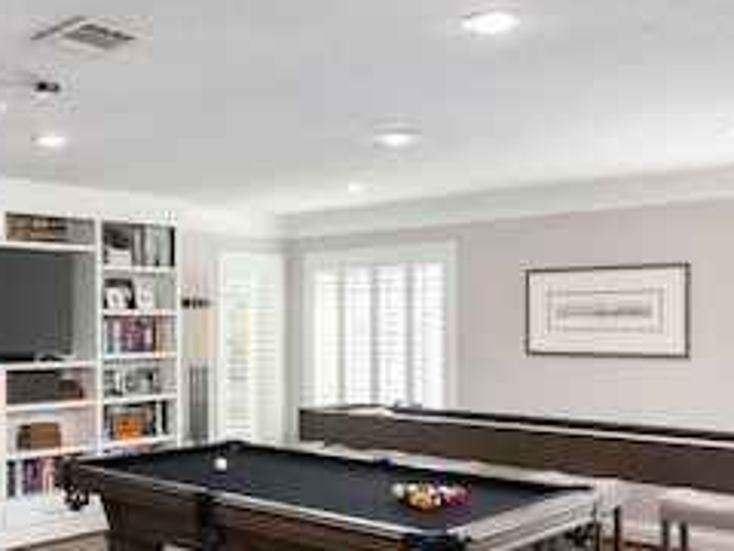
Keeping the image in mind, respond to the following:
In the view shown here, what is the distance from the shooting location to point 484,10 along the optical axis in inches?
115

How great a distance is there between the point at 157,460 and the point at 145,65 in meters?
2.14

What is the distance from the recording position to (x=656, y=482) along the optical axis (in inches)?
195

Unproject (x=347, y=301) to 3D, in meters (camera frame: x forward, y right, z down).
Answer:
(7.86, -0.19, 0.23)

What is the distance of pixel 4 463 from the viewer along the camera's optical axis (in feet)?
18.8

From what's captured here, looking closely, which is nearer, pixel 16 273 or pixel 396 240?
pixel 16 273

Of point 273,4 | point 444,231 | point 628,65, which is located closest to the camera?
point 273,4

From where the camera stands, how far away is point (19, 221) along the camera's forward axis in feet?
19.7

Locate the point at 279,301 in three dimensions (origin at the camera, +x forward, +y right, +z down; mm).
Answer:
(8192, -790, 238)

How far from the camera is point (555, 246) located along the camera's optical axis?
6.72m

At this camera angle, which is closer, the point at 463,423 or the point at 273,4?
the point at 273,4

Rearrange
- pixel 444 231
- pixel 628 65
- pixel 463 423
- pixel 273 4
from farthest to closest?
pixel 444 231
pixel 463 423
pixel 628 65
pixel 273 4

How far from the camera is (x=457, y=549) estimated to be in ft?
9.69

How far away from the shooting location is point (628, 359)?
6340 mm

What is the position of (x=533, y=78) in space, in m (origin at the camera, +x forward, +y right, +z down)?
(3.73, 0.62, -0.75)

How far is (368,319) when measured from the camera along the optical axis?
7.70m

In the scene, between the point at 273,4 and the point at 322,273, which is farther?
the point at 322,273

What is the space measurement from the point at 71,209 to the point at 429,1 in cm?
411

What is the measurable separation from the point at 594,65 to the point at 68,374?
169 inches

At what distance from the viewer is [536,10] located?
2.94 meters

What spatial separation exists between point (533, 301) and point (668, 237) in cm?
100

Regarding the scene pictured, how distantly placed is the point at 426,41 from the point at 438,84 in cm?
57

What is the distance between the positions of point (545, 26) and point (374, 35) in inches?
21.2
